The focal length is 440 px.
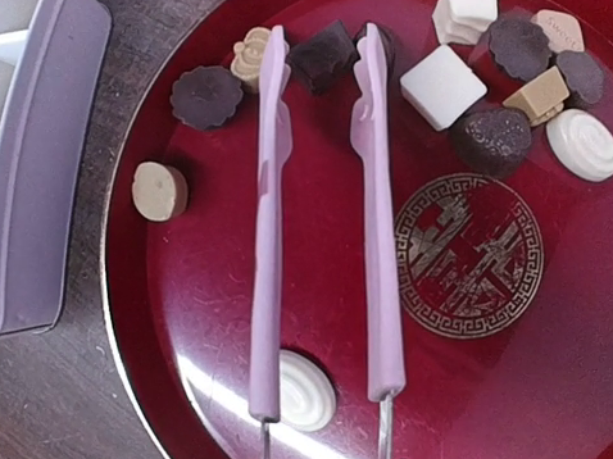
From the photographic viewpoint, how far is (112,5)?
0.666 ft

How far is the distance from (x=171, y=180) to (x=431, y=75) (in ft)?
0.369

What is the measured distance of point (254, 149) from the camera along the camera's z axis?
0.606ft

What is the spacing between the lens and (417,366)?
6.81 inches

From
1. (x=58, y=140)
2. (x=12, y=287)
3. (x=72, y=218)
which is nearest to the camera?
(x=12, y=287)

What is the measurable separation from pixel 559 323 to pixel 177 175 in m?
0.178

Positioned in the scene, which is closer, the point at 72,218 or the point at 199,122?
the point at 199,122

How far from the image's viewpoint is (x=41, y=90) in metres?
0.158

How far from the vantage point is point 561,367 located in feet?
0.547

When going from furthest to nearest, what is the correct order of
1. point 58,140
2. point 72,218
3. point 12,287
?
point 72,218 → point 58,140 → point 12,287

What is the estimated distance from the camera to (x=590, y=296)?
167 mm

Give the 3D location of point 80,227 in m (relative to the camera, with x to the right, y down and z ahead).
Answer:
(-0.111, -0.002, 0.195)

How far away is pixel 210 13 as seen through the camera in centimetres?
16.7

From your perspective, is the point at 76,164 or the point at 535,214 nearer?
the point at 535,214

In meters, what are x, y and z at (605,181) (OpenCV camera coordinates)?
(0.140, -0.024, 0.170)

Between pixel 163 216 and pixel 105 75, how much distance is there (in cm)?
9.2

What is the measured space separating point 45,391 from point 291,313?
0.143m

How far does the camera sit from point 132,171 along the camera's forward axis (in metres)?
0.172

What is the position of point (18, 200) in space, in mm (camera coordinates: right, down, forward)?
(-120, -13, 155)

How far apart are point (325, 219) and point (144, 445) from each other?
140 millimetres

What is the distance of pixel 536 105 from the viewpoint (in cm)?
15.7

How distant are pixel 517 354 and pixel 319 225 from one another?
0.339 feet
